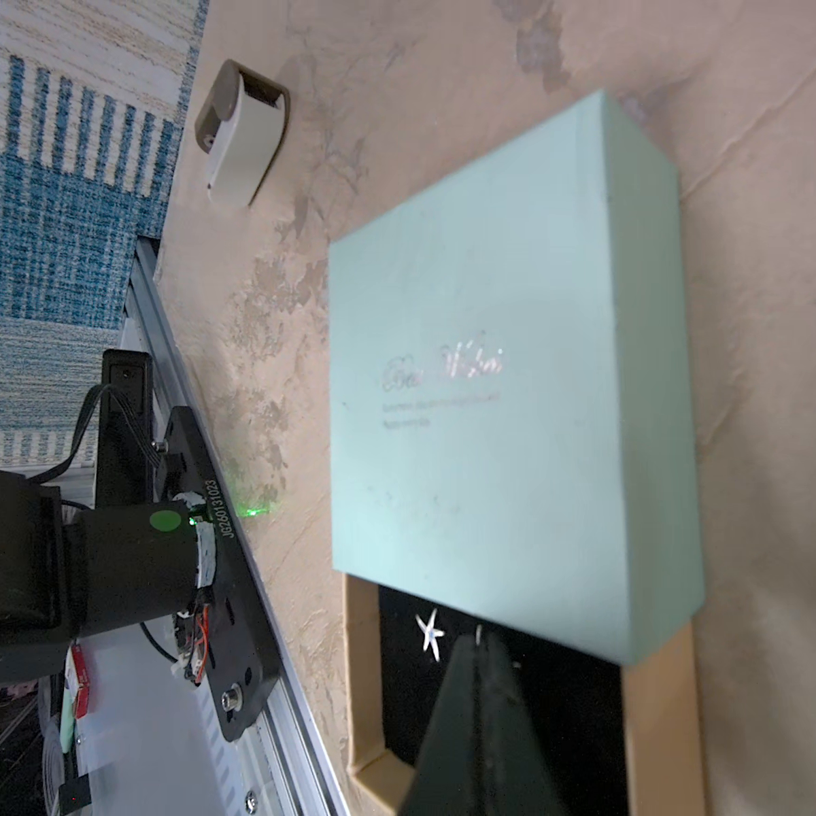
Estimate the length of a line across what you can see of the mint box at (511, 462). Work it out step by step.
True size ≈ 8.8 cm
Endpoints: (491, 153), (522, 630)
Apparent size = √((522 - 491)² + (630 - 153)²) = 478 px
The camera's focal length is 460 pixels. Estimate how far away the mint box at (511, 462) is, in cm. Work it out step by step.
Distance from the camera = focal length · true size / apparent size = 460 · 8.8 / 478 = 8.5 cm
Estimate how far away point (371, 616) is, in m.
0.13
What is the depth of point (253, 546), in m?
0.25
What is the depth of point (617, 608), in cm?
7.4
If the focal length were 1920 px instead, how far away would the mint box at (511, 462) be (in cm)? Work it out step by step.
Distance from the camera = focal length · true size / apparent size = 1920 · 8.8 / 478 = 35.3 cm
